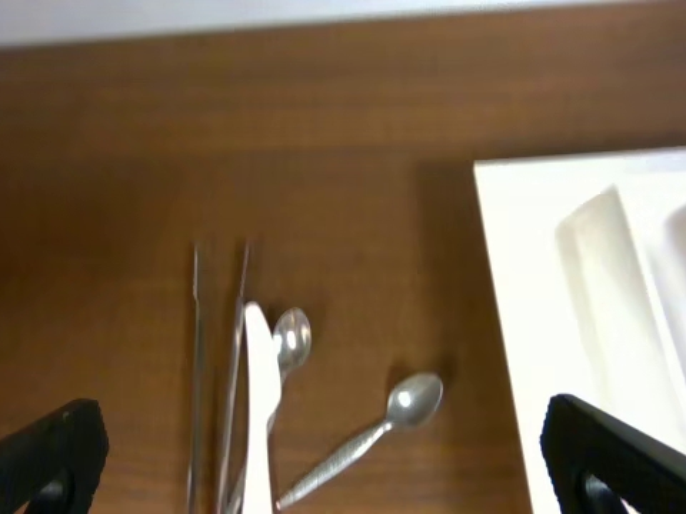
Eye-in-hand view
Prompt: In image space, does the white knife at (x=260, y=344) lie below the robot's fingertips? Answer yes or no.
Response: No.

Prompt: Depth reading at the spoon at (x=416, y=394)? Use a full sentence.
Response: The spoon at (x=416, y=394) appears at a camera distance of 30.2 cm.

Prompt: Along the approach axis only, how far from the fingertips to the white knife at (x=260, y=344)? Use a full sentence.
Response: The white knife at (x=260, y=344) lies ahead of the gripper tips, along the gripper axis, by 20.0 cm.

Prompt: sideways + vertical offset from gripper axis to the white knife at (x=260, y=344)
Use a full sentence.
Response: To line the gripper up with the white knife at (x=260, y=344) in its own frame, it should move 4.7 cm to the left and 13.0 cm down.

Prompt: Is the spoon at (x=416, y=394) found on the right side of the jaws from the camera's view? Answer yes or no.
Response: yes

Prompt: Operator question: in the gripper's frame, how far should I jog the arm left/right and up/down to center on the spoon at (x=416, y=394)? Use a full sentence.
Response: In the tool frame, pointing the fingers straight at the spoon at (x=416, y=394) calls for a shift of 5.9 cm to the right and 14.0 cm down.

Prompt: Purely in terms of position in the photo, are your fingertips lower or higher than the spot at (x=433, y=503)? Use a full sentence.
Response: In the photo, the fingertips appear higher than the spot at (x=433, y=503).

